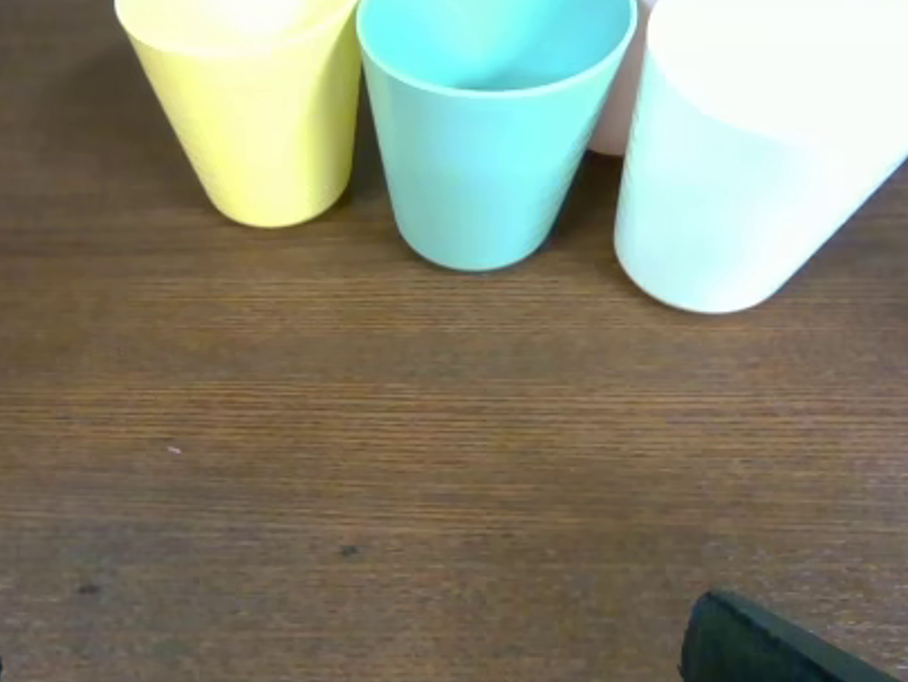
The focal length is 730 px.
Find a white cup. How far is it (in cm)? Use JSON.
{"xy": [781, 126], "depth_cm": 18.4}
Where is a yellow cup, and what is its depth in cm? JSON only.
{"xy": [247, 84], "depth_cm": 21.4}
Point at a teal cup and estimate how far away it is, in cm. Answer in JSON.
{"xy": [496, 106], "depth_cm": 18.6}
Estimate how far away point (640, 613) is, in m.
0.197
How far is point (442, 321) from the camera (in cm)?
25.2
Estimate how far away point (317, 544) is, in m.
0.214
